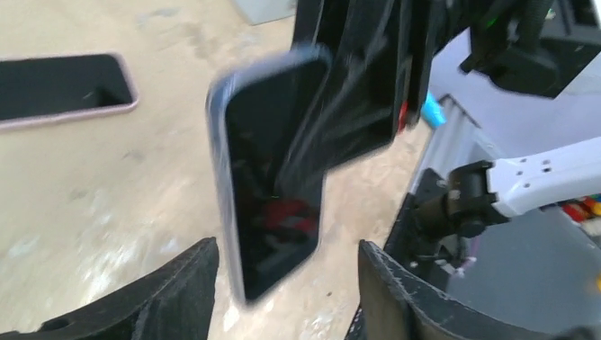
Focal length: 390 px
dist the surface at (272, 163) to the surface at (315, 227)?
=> Approximately 7.5 cm.
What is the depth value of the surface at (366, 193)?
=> I'd say 58.3 cm.
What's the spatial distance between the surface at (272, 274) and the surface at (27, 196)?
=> Best guess: 28.2 cm.
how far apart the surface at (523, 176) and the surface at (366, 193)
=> I'd say 21.4 cm.
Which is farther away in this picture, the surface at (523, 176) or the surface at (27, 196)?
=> That would be the surface at (523, 176).
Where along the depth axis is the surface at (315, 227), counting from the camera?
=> It's roughly 24.9 cm from the lens.
